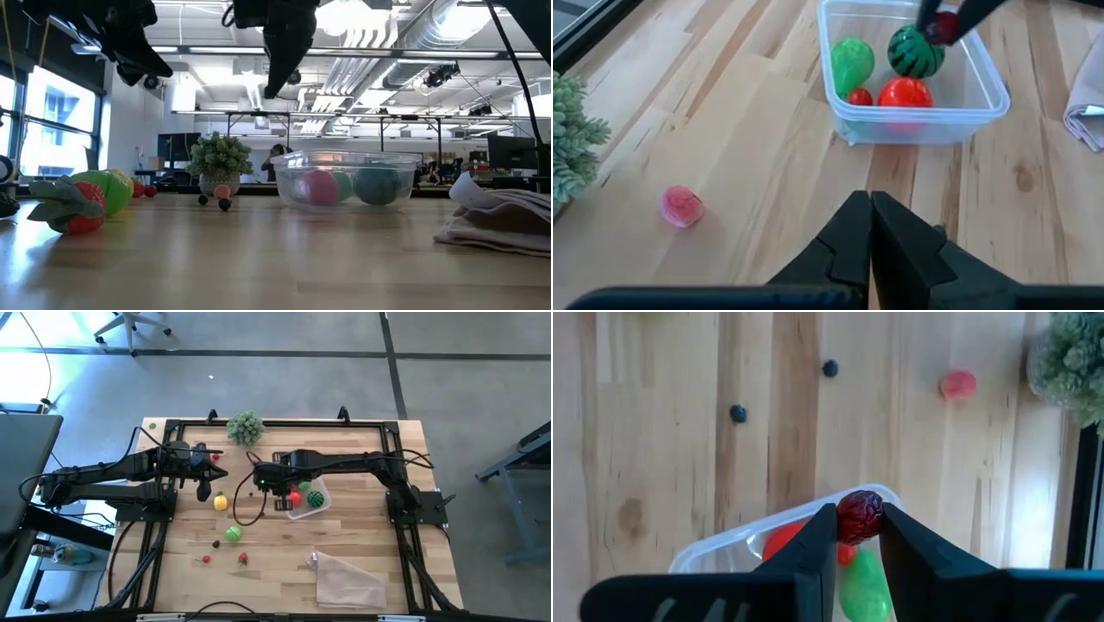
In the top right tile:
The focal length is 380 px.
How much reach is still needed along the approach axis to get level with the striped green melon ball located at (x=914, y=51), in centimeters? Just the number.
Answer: 30
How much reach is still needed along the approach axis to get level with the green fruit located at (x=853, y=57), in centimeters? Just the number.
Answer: 28
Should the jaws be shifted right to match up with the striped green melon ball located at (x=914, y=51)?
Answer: Yes
